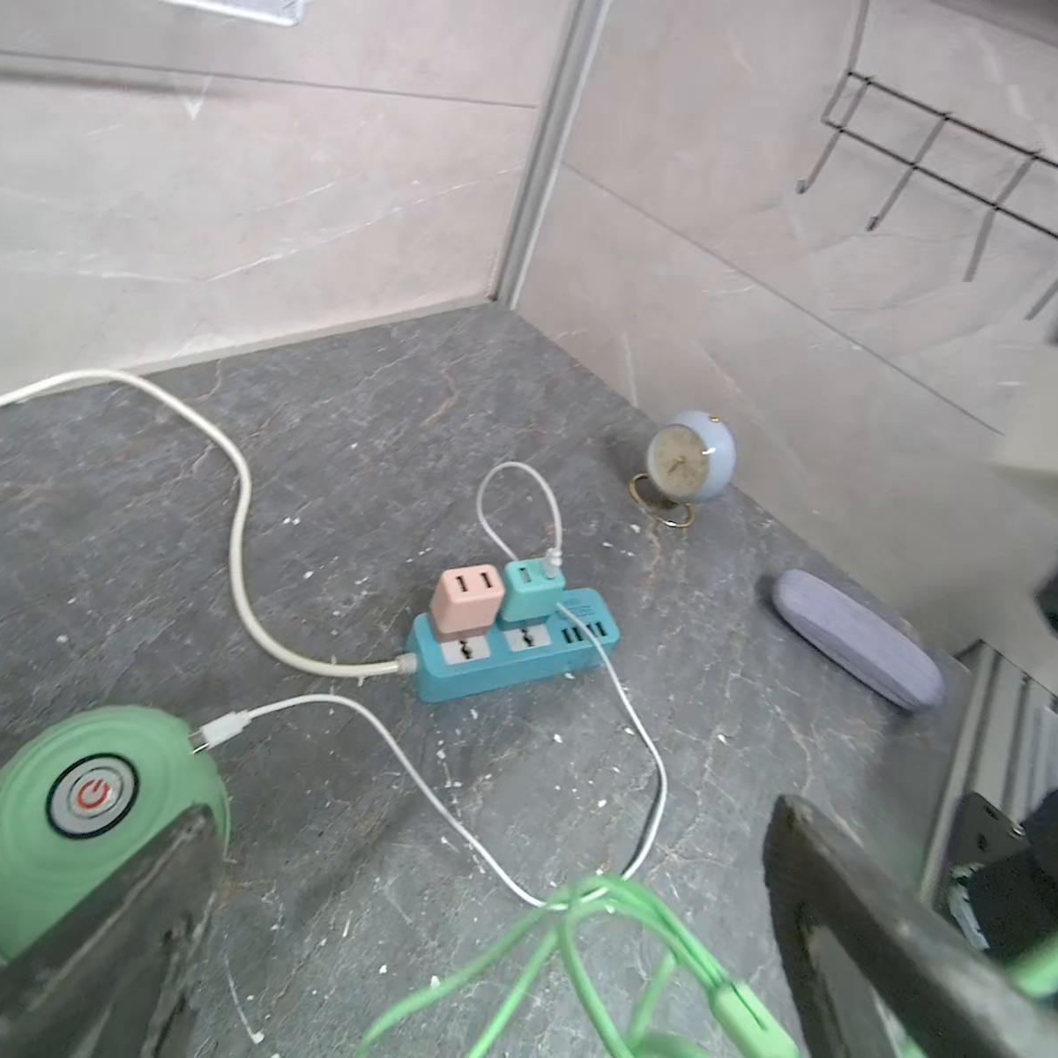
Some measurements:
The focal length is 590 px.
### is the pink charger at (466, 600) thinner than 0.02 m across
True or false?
False

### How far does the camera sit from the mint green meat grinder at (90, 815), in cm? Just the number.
21.8

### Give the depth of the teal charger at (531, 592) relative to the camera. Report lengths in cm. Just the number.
40.4

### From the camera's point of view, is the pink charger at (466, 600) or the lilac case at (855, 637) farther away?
lilac case

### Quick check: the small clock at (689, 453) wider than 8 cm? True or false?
True

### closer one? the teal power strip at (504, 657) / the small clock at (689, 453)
teal power strip

